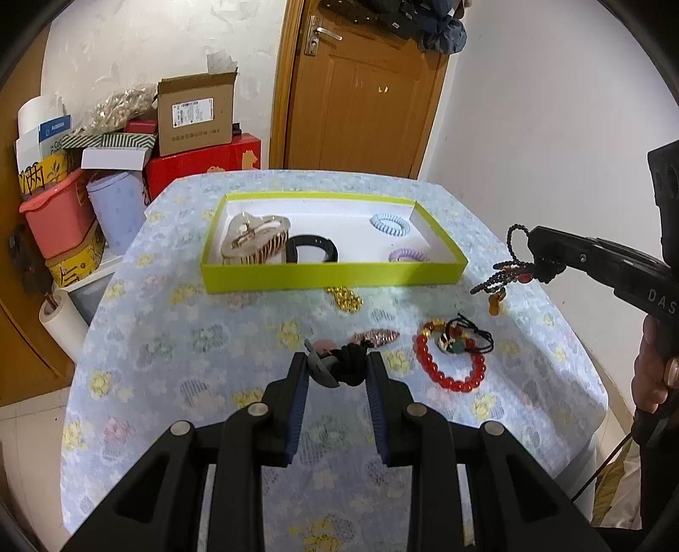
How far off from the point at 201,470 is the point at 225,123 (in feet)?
2.898

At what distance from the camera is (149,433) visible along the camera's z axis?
0.410 feet

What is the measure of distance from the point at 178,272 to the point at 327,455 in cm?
22.3

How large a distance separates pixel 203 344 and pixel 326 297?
0.386 feet

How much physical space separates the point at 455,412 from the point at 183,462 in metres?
0.189

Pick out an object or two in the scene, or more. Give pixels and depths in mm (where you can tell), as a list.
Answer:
- door (361, 94): 897 mm
- red bead bracelet (450, 374)
- blue coil tie (389, 225)
- purple coil tie (408, 256)
- lime-green tray (335, 275): 240 mm
- dark beaded bracelet (507, 274)

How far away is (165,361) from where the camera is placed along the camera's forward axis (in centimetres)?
16.7

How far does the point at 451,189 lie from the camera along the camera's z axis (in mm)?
1357

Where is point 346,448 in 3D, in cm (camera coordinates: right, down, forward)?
(0.7, 10.2, 14.9)

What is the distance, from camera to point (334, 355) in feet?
0.385

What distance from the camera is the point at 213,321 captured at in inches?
8.02

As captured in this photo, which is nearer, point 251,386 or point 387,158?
point 251,386

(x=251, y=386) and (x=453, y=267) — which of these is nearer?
(x=251, y=386)

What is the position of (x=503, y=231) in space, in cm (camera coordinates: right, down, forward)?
(88.5, -31.7, 115.4)

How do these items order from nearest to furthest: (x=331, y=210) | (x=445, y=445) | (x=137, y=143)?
(x=445, y=445)
(x=331, y=210)
(x=137, y=143)

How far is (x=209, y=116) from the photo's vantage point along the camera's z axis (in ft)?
1.957

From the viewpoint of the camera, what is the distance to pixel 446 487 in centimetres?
4.5

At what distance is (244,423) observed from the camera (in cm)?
7.0
